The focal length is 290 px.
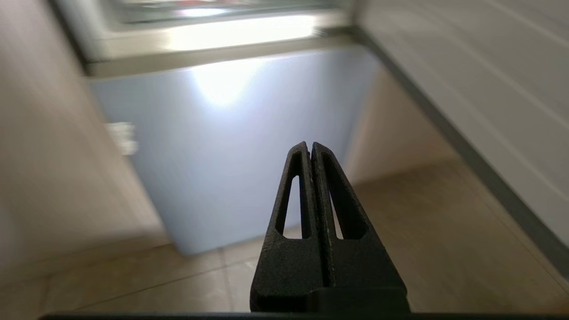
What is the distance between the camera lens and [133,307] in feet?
3.15

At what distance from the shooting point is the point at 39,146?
662mm

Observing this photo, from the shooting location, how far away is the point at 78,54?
0.56 meters

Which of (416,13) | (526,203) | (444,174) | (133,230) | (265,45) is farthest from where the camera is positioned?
(444,174)

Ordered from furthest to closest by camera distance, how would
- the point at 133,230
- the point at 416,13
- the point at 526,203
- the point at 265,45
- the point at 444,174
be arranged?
the point at 444,174, the point at 133,230, the point at 265,45, the point at 416,13, the point at 526,203

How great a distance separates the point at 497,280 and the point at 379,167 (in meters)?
0.59

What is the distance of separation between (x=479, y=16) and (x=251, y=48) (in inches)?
15.93

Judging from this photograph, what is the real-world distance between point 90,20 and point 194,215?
22.53 inches

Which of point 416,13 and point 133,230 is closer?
point 416,13

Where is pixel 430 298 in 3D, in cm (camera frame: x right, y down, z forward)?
(52.5, 50.1, 101.0)

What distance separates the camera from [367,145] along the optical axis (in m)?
1.05

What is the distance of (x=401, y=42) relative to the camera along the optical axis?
1.624ft

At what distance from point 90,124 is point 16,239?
0.52 metres

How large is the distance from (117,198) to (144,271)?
1.173 feet

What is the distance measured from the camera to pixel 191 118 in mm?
633

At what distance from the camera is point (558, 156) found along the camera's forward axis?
28.4cm

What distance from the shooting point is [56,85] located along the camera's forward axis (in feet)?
1.90

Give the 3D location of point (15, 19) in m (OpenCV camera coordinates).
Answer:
(-0.452, -0.232, 0.486)

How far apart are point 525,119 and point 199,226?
873 mm

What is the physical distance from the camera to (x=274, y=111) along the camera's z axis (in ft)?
2.26

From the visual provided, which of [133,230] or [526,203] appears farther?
[133,230]

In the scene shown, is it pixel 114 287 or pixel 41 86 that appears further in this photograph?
pixel 114 287

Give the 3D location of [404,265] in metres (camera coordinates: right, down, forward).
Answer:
(0.461, 0.410, 1.082)
